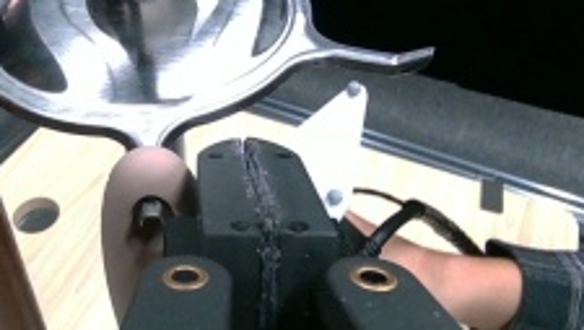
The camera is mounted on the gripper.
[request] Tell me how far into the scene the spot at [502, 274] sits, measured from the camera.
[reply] Roughly 35.8 centimetres
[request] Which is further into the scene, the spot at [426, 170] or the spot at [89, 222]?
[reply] The spot at [426, 170]
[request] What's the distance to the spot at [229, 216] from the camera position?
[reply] Roughly 8.3 centimetres
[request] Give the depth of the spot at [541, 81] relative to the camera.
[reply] Roughly 149.1 centimetres
